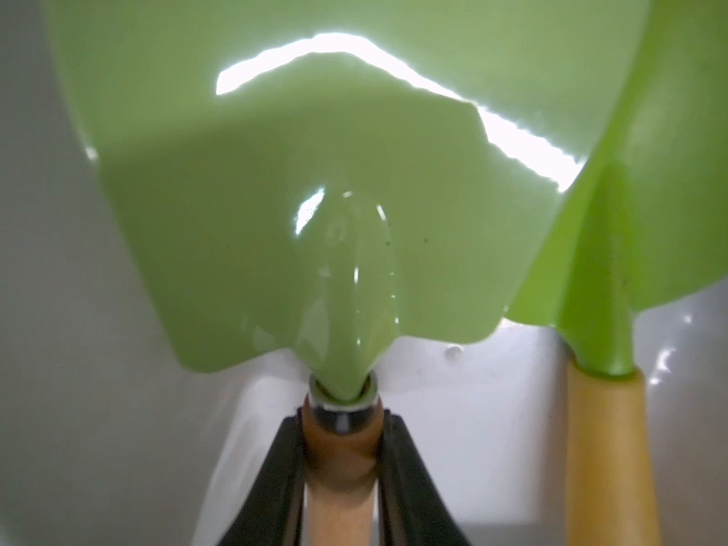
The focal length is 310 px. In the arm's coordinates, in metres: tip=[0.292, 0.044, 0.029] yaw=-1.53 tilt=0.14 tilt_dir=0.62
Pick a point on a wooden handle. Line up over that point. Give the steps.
Wooden handle: at (341, 526)
Going straight down, the gripper lands at: (335, 435)
Offset right in the picture ≈ 0.003 m
Offset up in the picture ≈ -0.012 m
Picture right, in the arm's axes = (cos(yaw), sin(yaw)) = (cos(-1.53), sin(-1.53)) = (0.041, -0.999)
Picture up, in the arm's axes = (-sin(yaw), cos(yaw)) = (0.999, 0.041)
Move = offset right × picture right + offset up × picture up = 0.003 × (0.041, -0.999) + (-0.012) × (0.999, 0.041) = (-0.012, -0.003) m
Goal = tip + move = (0.292, 0.044) + (-0.012, -0.003) = (0.280, 0.041) m
Distance to move = √((-0.012)² + (-0.003)²) = 0.012 m
Lined up already (within 0.02 m)? 0.012 < 0.02, so yes
